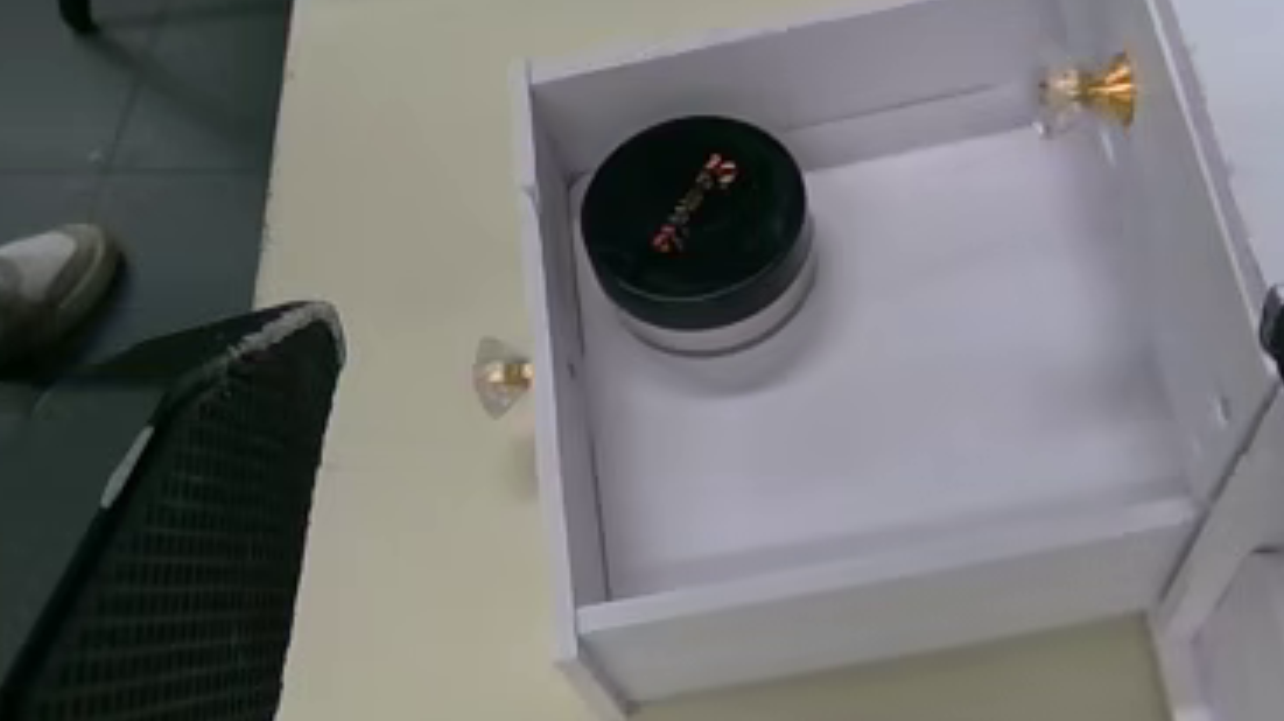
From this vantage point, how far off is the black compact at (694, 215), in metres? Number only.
0.314
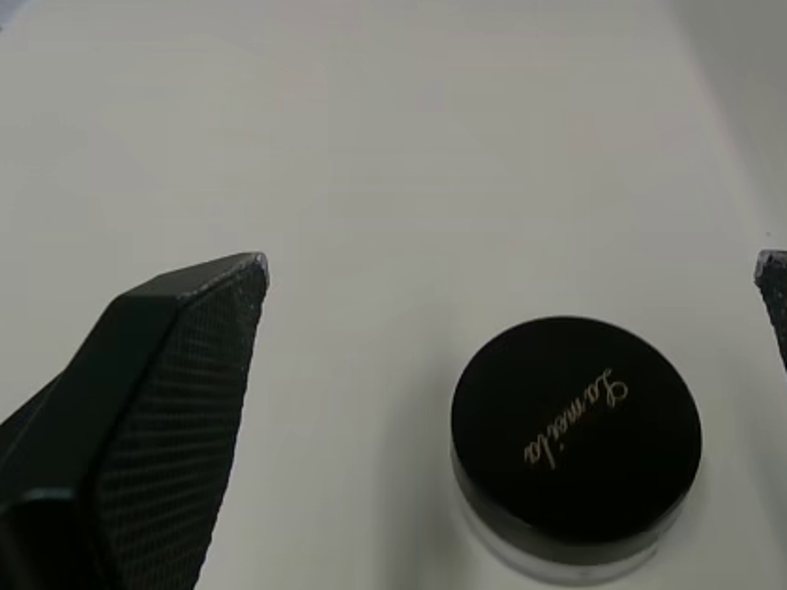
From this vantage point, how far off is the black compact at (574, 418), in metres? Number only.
0.159
